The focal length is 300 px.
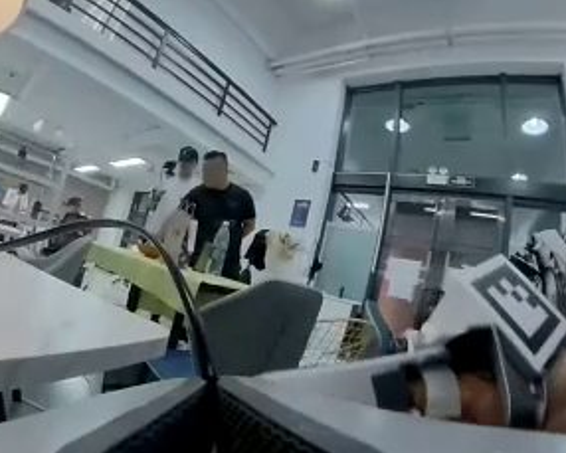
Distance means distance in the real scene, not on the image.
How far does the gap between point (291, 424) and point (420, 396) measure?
3.57 inches

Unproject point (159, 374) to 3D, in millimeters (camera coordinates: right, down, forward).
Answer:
(-413, 528, 915)

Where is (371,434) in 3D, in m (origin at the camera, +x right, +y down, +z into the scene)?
(0.026, 0.055, 0.073)

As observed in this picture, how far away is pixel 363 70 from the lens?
13.538 feet

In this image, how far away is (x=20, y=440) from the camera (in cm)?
4.6

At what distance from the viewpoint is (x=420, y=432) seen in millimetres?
72

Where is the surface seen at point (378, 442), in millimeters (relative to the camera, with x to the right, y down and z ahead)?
(28, 55, 69)

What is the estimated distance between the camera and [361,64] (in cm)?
414.9

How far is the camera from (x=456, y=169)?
3.66 metres

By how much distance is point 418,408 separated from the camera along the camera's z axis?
13.1cm

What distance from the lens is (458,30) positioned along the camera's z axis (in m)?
3.50

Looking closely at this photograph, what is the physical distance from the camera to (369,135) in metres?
4.22

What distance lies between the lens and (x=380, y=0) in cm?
359.3
